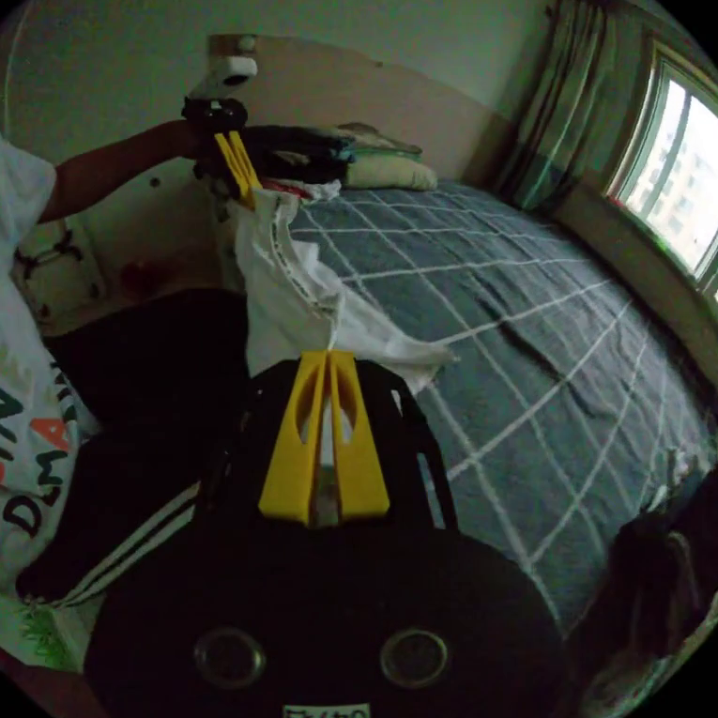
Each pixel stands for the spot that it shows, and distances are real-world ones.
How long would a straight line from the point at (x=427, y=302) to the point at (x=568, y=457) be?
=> 41 cm
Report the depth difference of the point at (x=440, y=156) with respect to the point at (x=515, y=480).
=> 100 cm
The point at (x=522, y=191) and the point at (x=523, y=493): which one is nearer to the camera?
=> The point at (x=523, y=493)
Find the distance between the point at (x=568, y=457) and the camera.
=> 39 cm
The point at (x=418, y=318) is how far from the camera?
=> 49 cm
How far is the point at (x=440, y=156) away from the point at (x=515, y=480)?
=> 179 cm
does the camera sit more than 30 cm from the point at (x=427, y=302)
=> Yes
